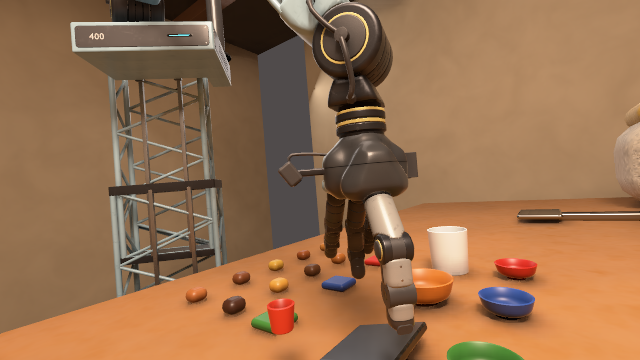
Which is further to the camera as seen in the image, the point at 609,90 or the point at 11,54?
the point at 11,54

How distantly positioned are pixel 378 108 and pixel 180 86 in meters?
0.884

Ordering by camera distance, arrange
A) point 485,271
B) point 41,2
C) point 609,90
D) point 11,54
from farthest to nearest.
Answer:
point 41,2 → point 11,54 → point 609,90 → point 485,271

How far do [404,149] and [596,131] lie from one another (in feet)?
4.800

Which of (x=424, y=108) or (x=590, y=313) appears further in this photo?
(x=424, y=108)

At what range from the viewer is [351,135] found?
0.337 metres

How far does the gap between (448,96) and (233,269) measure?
2.670 meters

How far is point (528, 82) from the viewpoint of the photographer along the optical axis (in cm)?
243.6

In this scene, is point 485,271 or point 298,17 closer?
point 298,17

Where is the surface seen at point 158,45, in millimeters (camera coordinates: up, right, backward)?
(357, -429, -792)

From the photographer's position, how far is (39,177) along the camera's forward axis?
245.3 centimetres

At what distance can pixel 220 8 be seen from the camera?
40.81 inches

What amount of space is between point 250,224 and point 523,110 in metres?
3.356

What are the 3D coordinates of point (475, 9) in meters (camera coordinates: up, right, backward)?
(1.513, 1.380, -2.646)

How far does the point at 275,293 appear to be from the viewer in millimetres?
598

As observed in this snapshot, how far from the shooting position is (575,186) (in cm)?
228.4

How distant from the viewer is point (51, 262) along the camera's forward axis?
8.109ft

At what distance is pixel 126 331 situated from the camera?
1.579 feet

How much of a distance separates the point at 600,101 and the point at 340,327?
2788 mm

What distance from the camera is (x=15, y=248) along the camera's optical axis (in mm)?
2312

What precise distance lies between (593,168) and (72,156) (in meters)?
4.245

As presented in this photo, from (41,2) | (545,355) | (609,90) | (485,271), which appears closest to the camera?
(545,355)

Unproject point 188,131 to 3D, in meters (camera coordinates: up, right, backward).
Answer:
(0.573, -1.553, -3.522)
